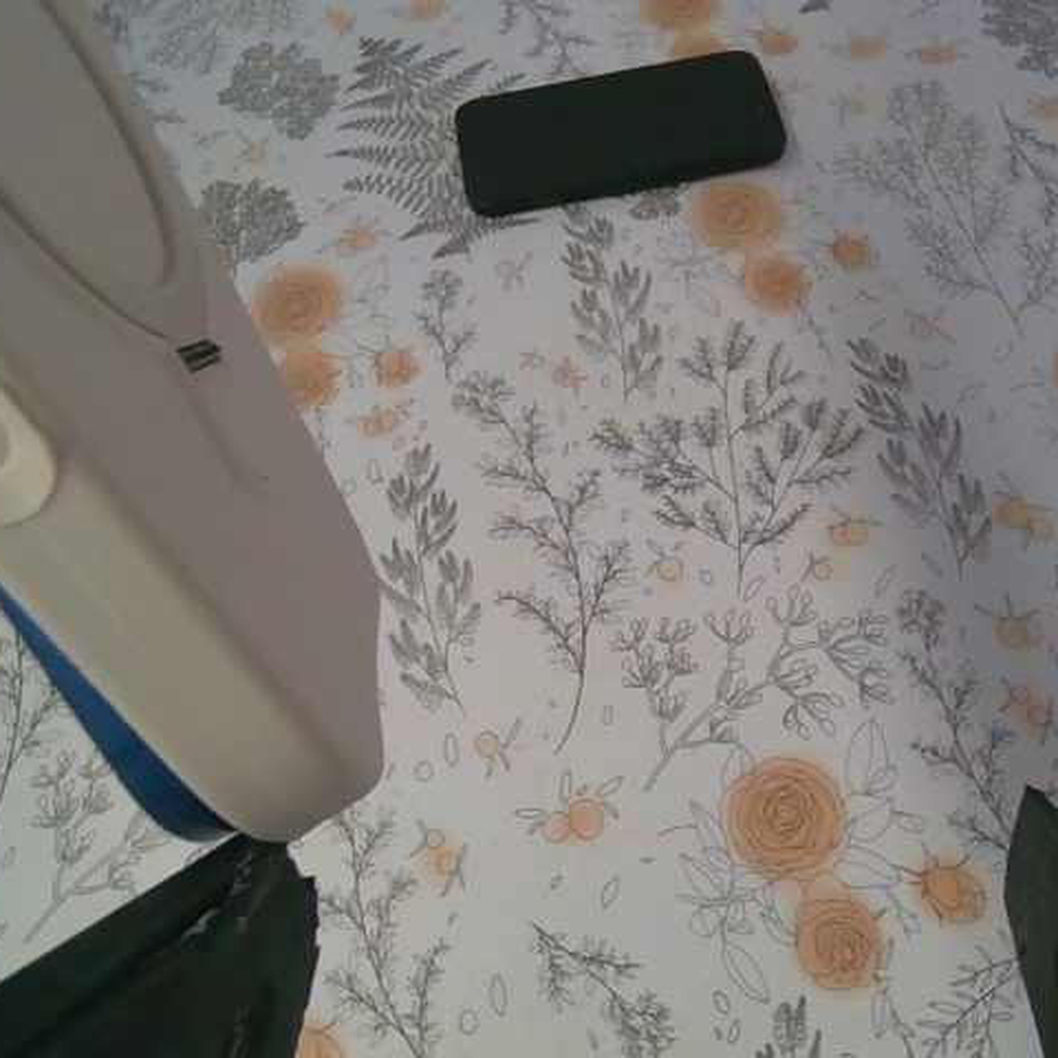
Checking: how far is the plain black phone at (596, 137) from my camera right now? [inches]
From where the picture was taken, the plain black phone at (596, 137) is about 17.0 inches away.
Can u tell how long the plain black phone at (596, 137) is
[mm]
In the real world, the longest dimension of the plain black phone at (596, 137) is about 147 millimetres.
